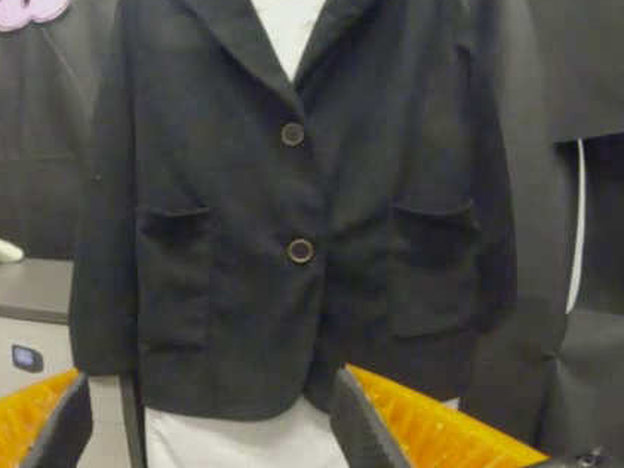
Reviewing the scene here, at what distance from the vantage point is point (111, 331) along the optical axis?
0.455 meters

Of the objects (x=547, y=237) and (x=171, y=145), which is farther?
(x=547, y=237)

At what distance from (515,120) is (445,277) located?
696mm

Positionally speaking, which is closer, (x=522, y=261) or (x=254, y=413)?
(x=254, y=413)

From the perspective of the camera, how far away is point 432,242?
476 mm

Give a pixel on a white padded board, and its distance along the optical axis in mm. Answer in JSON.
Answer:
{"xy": [246, 465], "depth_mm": 466}

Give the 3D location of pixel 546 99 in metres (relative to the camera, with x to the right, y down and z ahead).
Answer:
(0.553, -0.328, 0.961)

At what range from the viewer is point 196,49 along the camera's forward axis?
463 millimetres

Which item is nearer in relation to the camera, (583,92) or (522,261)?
(583,92)

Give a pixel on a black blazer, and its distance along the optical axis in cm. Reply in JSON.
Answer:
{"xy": [283, 169], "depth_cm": 46.3}

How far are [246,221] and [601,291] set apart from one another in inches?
35.54

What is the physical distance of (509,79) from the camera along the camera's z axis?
987 mm

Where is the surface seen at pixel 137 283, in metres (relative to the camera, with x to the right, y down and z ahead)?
(-0.179, 0.062, 0.472)

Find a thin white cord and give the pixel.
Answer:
[580,228]

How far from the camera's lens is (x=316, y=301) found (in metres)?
0.461

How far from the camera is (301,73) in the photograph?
17.97 inches

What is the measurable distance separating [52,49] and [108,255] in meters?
0.726

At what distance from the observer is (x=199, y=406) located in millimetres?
462

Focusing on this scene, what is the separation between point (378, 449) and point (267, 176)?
379 millimetres

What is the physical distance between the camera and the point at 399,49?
47.4 centimetres
